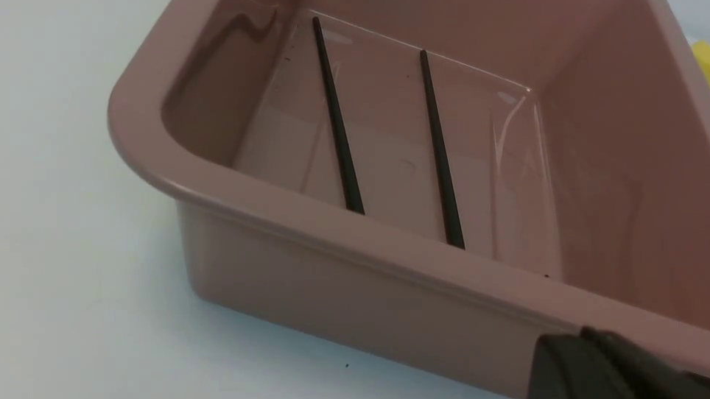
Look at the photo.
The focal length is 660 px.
Query: Find the distance between the spot at pixel [268, 377] and the camera. Round it. Write numbers in words.
Result: Twenty-three centimetres
Query: Estimate depth: the bin at [360, 235]. Round it. Write numbers in words.
Result: Seventeen centimetres
Query: What is the range offset of the spot at pixel [709, 131] behind the spot at pixel [457, 298]? Round it. Write numbers in words.
Result: Ten centimetres
